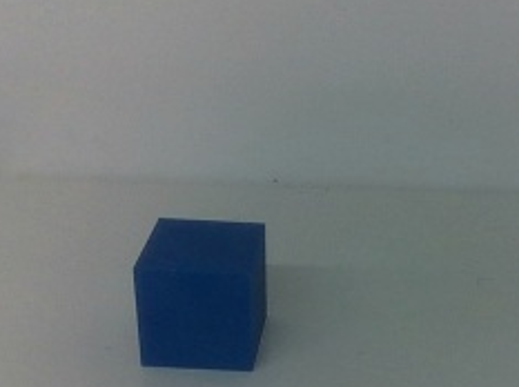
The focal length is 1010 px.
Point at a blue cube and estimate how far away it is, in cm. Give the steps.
Pixel: (201, 279)
Edge pixels: (196, 368), (203, 221)
Size in the image = sqrt((203 - 196)^2 + (368 - 221)^2) = 147 px
Physical size: about 6.9 cm
Depth = focal length * physical size / size in the image = 1010 * 6.9 / 147 = 47.4 cm
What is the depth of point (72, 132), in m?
0.62
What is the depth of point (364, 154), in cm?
63.3
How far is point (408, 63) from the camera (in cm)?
60.3
